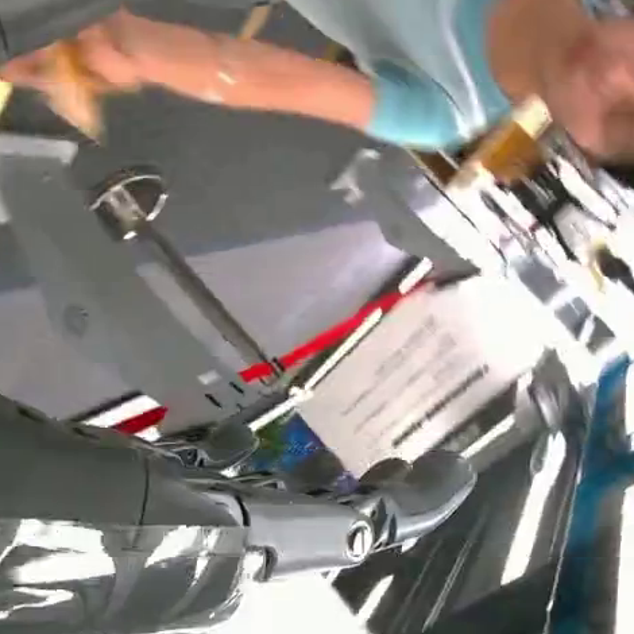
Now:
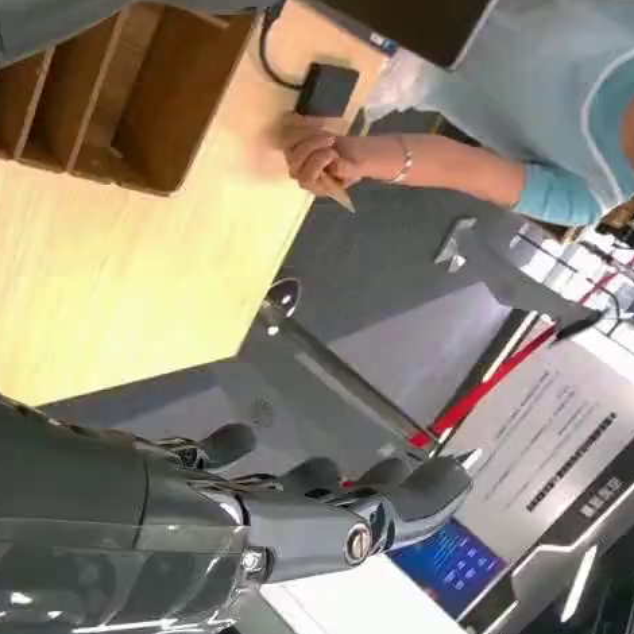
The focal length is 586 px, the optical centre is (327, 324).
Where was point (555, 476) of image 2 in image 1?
[423, 417]
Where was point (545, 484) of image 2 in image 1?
[413, 424]
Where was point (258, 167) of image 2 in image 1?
out of view
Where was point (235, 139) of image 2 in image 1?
out of view
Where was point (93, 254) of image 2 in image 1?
out of view
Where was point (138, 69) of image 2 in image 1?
out of view
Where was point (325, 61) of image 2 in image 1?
out of view
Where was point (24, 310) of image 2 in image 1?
out of view
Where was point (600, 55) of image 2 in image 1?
out of view
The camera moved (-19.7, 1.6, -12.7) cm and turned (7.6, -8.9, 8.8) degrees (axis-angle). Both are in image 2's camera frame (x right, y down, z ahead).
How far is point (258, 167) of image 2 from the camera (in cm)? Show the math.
Match in image 1: out of view, so can't triangulate
Estimated depth ≈ 61.7 cm
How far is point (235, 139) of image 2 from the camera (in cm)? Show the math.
Match in image 1: out of view, so can't triangulate
Estimated depth ≈ 56.6 cm
